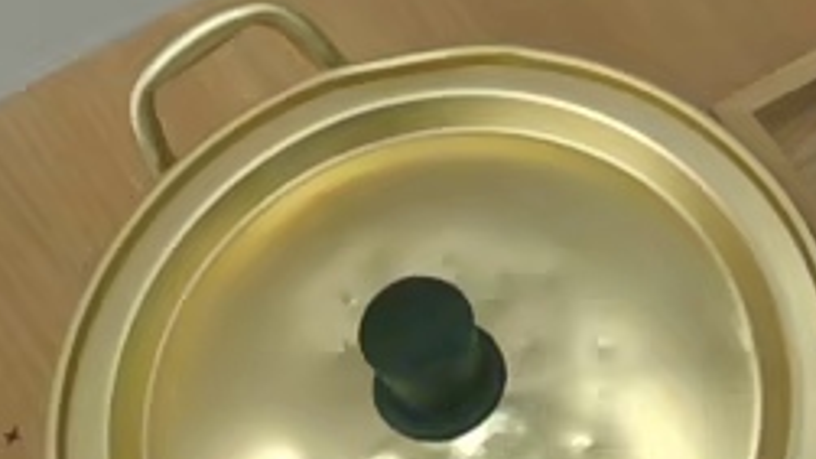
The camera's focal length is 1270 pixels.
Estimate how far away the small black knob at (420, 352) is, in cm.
26.0
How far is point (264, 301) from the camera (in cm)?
28.3
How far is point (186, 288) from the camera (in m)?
0.288
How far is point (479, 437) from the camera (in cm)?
25.3
